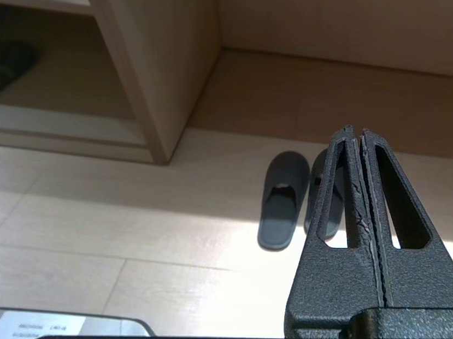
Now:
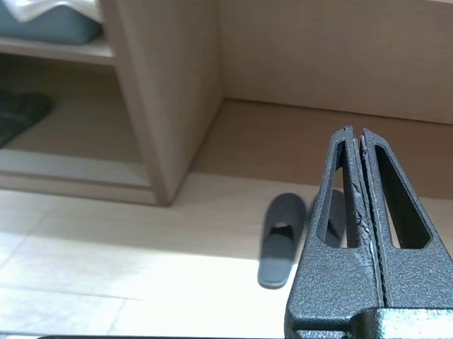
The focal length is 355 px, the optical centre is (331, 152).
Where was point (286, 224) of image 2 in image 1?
[288, 184]
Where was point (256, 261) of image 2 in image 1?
[256, 223]
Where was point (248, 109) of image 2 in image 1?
[248, 60]
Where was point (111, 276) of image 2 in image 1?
[111, 236]
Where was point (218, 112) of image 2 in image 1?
[216, 62]
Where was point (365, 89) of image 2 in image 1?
[373, 39]
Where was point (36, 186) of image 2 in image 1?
[29, 143]
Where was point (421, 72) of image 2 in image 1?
[434, 21]
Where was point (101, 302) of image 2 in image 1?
[103, 262]
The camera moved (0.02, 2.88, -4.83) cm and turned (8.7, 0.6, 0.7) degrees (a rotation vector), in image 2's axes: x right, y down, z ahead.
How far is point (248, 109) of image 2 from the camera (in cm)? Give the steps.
Match in image 1: (248, 60)
Lens distortion: small
Corrected for the turn = (248, 60) rotated by (-8.7, -0.6, -0.7) degrees = (246, 117)
Shift in y = 117 − 109 = 8 px, too small to triangulate
Estimated depth ≈ 126.9 cm
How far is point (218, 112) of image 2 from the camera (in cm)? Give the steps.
Match in image 1: (216, 62)
Lens distortion: small
Corrected for the turn = (216, 62) rotated by (-8.7, -0.6, -0.7) degrees = (214, 119)
Shift in y = 119 − 112 = 7 px, too small to triangulate
Estimated depth ≈ 124.1 cm
